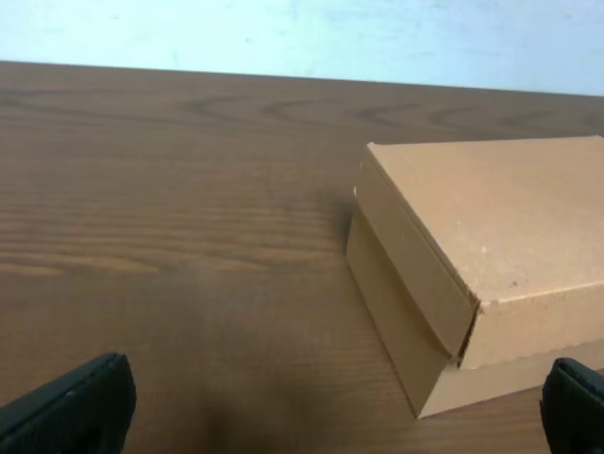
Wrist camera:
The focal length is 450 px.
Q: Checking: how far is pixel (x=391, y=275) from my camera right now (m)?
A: 0.267 metres.
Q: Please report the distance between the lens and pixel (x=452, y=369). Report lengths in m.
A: 0.220 metres.
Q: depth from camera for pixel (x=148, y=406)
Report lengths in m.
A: 0.247 metres.
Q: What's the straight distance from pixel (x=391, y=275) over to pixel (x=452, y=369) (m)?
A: 0.068 metres.
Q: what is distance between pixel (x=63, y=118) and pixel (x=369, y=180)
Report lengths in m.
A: 0.351 metres.
